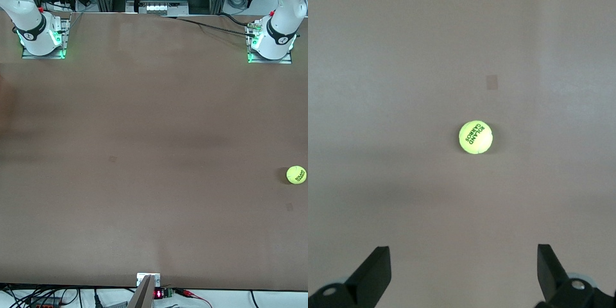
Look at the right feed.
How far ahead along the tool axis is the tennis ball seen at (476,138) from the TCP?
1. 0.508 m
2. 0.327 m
2

